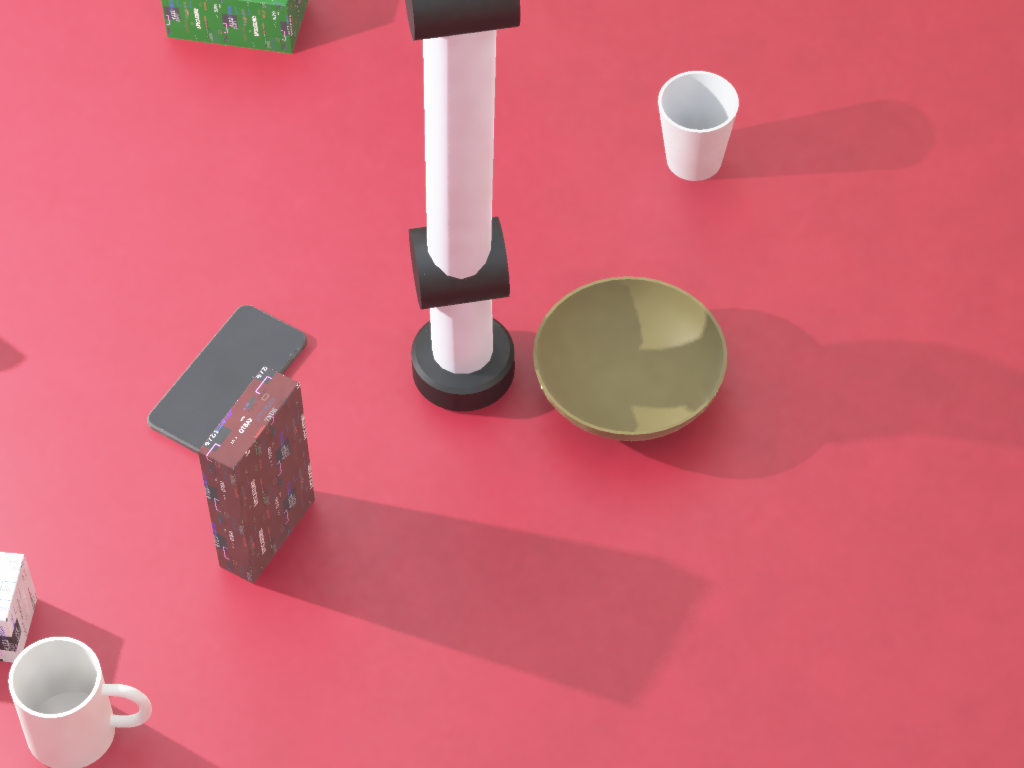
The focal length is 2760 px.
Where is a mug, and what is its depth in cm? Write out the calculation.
Location: (68, 703)
Edge pixels: (28, 647), (107, 748)
Size in the image = √((107 - 28)² + (748 - 647)²) = 128 px
Physical size ≈ 10.9 cm
Depth = focal length · physical size / size in the image = 2760 · 10.9 / 128 = 235.0 cm
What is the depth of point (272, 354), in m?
2.493
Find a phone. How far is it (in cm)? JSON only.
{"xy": [224, 375], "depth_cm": 248.0}
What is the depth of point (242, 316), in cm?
251.8
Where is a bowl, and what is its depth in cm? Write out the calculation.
Location: (630, 358)
Edge pixels: (533, 358), (726, 358)
Size in the image = 726 - 533 = 193 px
Physical size ≈ 17.1 cm
Depth = focal length · physical size / size in the image = 2760 · 17.1 / 193 = 244.5 cm
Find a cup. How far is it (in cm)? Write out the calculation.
Location: (696, 122)
Edge pixels: (676, 174), (707, 72)
Size in the image = √((707 - 676)² + (174 - 72)²) = 107 px
Physical size ≈ 10.0 cm
Depth = focal length · physical size / size in the image = 2760 · 10.0 / 107 = 257.9 cm
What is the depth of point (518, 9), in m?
1.956
